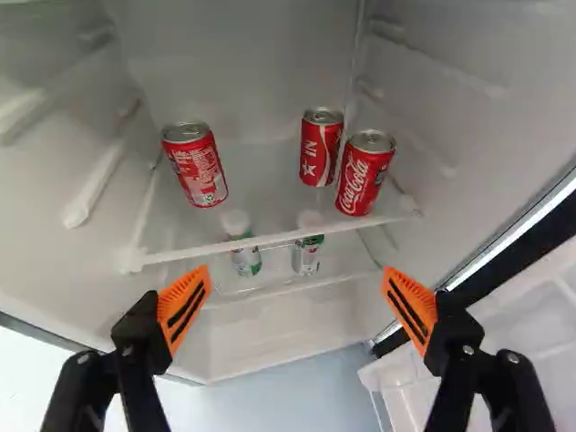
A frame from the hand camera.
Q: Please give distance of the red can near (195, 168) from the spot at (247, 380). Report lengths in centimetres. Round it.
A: 49 centimetres
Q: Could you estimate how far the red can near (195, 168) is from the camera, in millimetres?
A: 268 millimetres
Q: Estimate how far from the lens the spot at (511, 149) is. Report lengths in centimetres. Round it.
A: 19 centimetres
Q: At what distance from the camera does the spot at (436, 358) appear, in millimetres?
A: 107 millimetres
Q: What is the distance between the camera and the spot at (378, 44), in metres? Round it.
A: 0.34 metres
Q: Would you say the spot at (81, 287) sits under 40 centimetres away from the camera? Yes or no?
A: Yes
